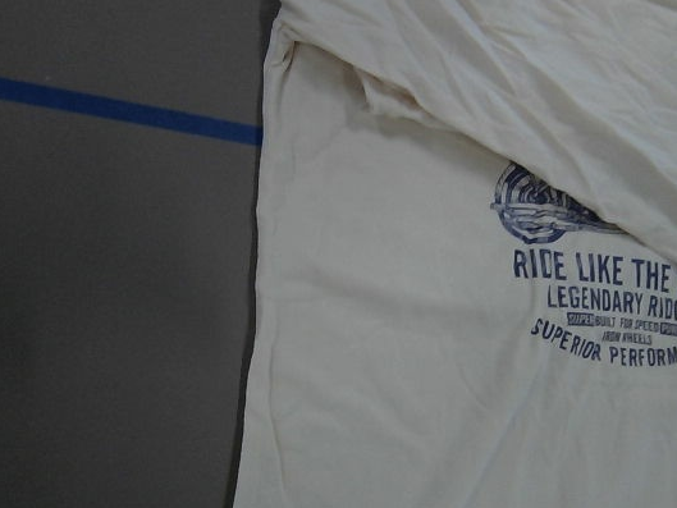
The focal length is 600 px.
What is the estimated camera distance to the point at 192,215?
282 mm

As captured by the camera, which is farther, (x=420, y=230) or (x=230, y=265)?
(x=420, y=230)

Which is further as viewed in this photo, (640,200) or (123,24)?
(640,200)

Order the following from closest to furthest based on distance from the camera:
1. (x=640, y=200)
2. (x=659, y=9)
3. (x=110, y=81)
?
(x=110, y=81), (x=640, y=200), (x=659, y=9)

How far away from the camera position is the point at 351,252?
0.296 metres

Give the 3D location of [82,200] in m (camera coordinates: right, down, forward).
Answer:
(-0.114, -0.024, 0.270)

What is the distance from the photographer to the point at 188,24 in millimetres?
298

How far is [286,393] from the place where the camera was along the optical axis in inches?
10.91

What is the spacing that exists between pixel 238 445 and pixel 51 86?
7.20 inches

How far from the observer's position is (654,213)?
34.6 centimetres

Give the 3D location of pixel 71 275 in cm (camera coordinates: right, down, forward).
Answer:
(-11.6, 1.0, 26.4)

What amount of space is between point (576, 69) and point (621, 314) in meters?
0.149

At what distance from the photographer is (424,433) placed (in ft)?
0.955

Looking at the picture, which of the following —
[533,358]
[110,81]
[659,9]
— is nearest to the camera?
[110,81]

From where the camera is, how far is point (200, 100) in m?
0.293

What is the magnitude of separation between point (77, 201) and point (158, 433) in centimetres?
10.8

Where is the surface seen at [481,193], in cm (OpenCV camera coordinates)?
(7.8, -3.3, 32.3)

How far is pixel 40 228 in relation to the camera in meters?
0.264

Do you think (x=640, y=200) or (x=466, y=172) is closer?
(x=466, y=172)

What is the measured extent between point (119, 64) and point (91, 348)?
13.2 cm

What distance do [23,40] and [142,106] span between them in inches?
2.26

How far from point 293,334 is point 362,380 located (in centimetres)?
4.1

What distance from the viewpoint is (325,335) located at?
286mm
